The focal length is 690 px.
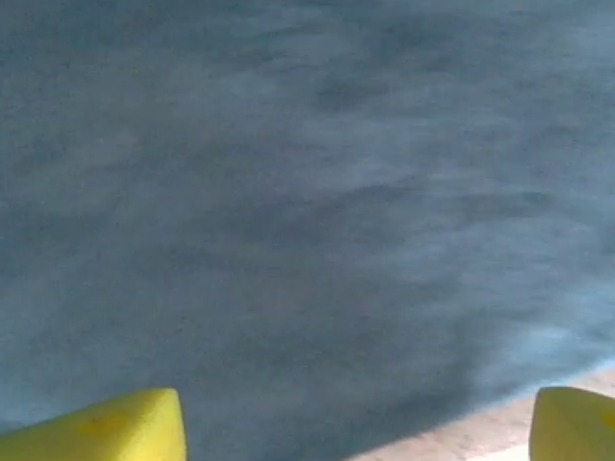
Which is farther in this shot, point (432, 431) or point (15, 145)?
point (15, 145)

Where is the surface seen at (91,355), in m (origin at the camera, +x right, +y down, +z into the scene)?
(-0.075, 0.043, 0.250)

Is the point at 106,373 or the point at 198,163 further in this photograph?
the point at 106,373

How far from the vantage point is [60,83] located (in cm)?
23.5

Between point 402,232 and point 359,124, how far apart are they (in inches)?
1.39

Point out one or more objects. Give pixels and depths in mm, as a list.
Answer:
- shirt (308, 53): 210 mm

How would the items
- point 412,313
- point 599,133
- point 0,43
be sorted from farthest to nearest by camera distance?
1. point 0,43
2. point 412,313
3. point 599,133

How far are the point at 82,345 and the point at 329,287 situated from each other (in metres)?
0.093

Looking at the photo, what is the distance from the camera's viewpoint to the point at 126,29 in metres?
0.225

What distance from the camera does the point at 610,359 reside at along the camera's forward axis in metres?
0.201

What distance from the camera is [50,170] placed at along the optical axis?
0.795 ft

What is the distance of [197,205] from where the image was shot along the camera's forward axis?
0.229 meters

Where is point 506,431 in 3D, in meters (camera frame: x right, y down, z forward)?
(0.061, 0.061, 0.213)

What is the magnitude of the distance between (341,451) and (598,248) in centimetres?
10.3

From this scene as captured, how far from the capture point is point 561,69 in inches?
7.48

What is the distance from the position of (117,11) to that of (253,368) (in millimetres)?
126

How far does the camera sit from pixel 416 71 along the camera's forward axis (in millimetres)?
202

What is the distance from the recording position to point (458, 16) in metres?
0.195
